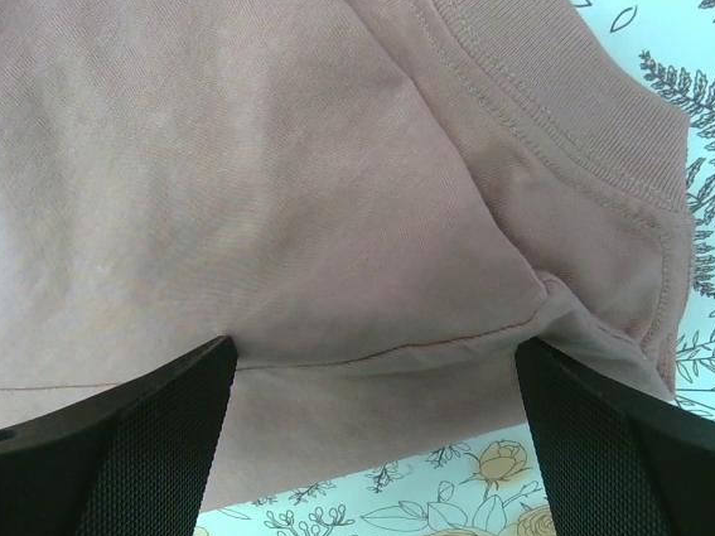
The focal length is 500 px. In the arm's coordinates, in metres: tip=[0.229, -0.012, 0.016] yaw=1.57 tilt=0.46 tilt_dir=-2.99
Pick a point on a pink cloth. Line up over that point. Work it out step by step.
Pink cloth: at (380, 178)
Spot straight below the gripper: (374, 348)
Gap right in the picture ≈ 0.002 m
Gap up in the picture ≈ 0.050 m
Picture right, in the arm's axes = (cos(yaw), sin(yaw)) = (cos(1.57), sin(1.57)) = (0.001, 1.000)
Picture up, in the arm's axes = (-sin(yaw), cos(yaw)) = (-1.000, 0.001)
Move = gap right · picture right + gap up · picture up = 0.002 · (0.001, 1.000) + 0.050 · (-1.000, 0.001) = (-0.050, 0.002) m
Target = tip + move = (0.229, -0.012) + (-0.050, 0.002) = (0.179, -0.010) m
Length of the move = √((-0.050)² + 0.002²) = 0.050 m
Lined up before moving (within 0.02 m)? 0.050 ≥ 0.02, so no
